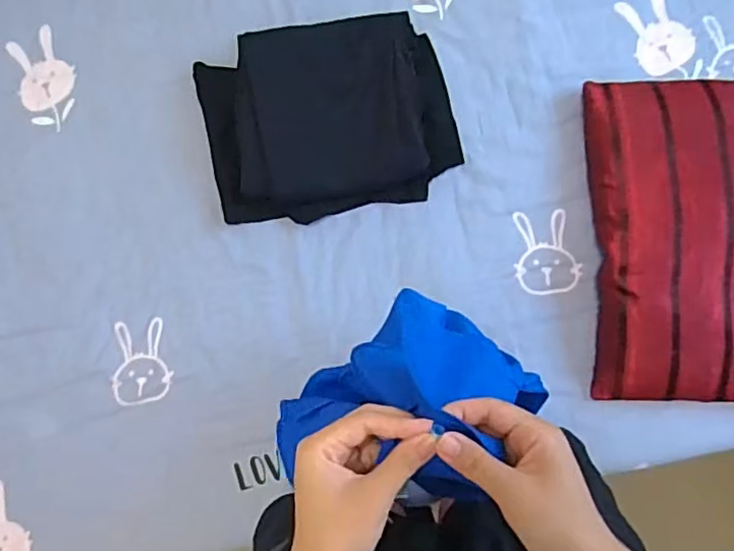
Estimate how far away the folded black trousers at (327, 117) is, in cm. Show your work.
Opposite edges: (207, 141), (448, 93)
Physical size ≈ 34.0 cm
Apparent size = √((448 - 207)² + (141 - 93)²) = 246 px
Focal length ≈ 630 px
Distance = focal length × physical size / apparent size = 630 × 34.0 / 246 = 87.1 cm
